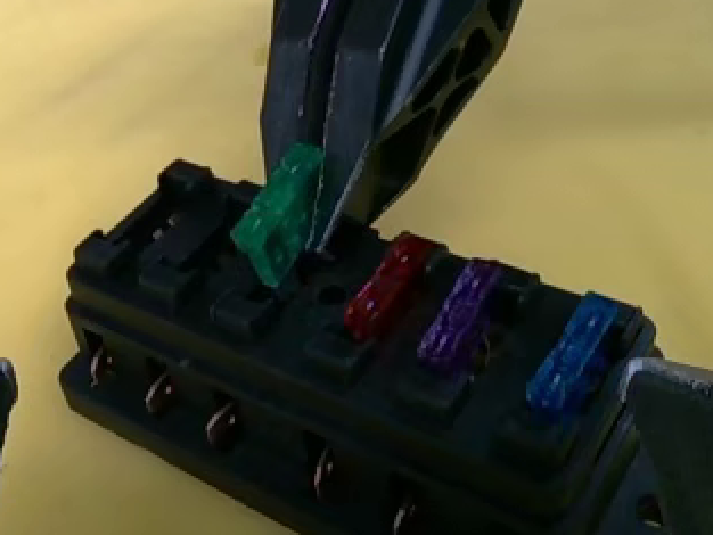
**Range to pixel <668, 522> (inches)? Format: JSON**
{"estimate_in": 3.8}

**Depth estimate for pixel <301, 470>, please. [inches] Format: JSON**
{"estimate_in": 5.6}

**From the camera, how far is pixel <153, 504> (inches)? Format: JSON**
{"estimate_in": 5.9}

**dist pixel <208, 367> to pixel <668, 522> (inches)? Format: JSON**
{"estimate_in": 2.9}

